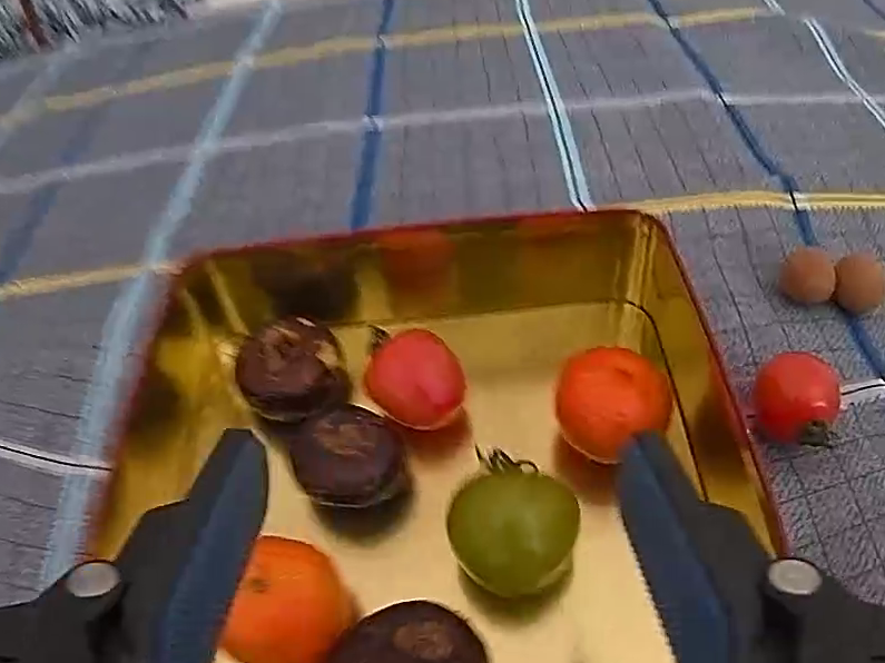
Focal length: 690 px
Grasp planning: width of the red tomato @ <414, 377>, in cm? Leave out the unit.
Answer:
3.6
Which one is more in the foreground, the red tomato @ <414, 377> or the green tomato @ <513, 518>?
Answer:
green tomato
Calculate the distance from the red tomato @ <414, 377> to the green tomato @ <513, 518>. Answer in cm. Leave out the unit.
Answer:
6.3
